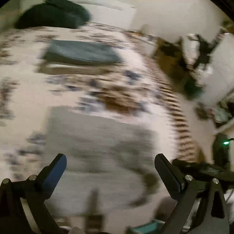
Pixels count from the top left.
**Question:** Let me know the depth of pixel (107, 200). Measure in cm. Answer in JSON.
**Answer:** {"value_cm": 25.6}

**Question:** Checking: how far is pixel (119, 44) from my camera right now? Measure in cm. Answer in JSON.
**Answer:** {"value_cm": 85.1}

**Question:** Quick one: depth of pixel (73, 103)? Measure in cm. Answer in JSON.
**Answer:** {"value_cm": 37.0}

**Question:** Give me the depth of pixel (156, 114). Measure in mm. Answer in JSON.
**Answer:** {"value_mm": 476}

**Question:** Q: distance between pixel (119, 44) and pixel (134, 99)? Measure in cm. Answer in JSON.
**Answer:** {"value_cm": 69.7}

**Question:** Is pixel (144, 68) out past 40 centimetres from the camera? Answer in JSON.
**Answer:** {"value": true}

